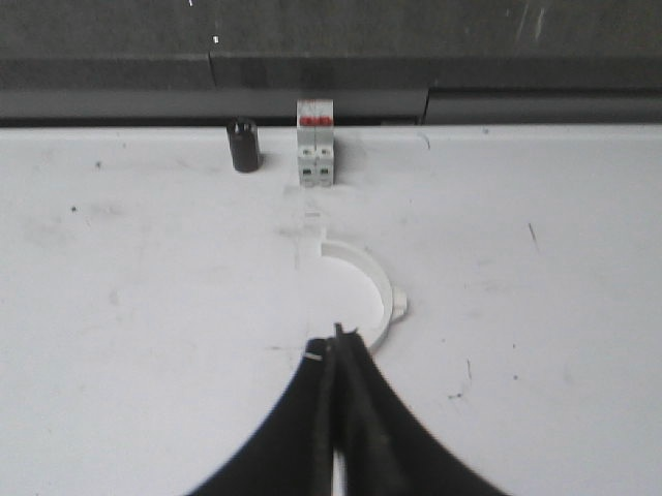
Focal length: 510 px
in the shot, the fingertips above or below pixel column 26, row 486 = above
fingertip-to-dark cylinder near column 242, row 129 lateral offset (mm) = 90 to the left
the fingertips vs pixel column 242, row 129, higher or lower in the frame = lower
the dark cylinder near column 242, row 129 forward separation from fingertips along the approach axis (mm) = 408
